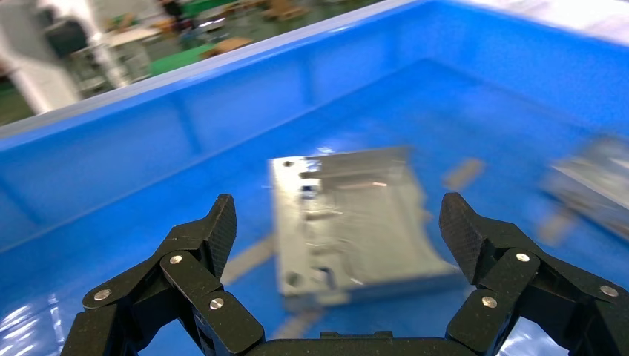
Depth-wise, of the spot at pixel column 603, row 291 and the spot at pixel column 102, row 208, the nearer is the spot at pixel column 603, row 291.
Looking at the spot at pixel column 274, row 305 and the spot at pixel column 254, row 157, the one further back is the spot at pixel column 254, row 157.
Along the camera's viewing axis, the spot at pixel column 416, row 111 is 355 millimeters out.
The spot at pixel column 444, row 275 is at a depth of 200 millimeters.
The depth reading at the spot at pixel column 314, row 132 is 338 millimeters.
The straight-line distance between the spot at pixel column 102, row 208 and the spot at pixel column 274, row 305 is 179 millimeters.
